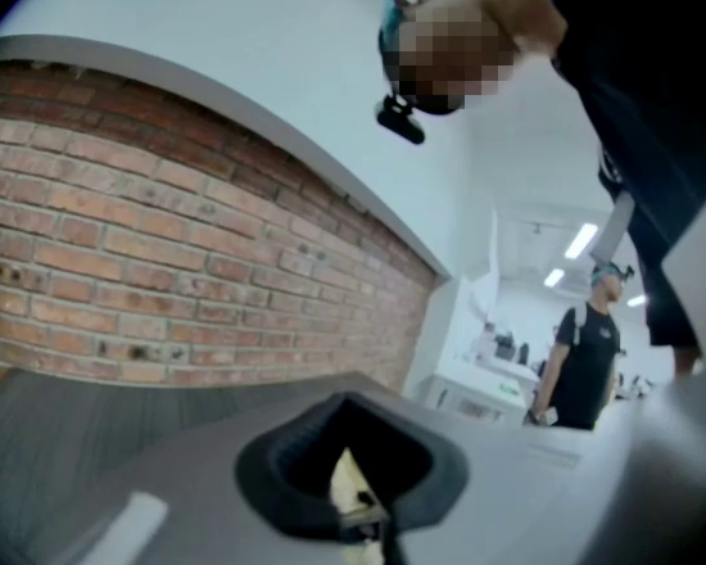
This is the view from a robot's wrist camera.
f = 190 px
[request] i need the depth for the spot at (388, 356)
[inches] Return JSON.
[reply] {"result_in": 41.7}
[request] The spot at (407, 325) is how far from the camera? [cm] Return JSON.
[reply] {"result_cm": 117.0}
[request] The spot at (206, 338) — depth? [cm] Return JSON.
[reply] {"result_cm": 39.0}
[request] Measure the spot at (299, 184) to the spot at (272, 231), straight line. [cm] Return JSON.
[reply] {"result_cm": 16.6}
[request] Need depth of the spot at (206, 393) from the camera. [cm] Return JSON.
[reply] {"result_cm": 36.2}
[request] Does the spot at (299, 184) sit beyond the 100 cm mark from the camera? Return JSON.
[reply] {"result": false}
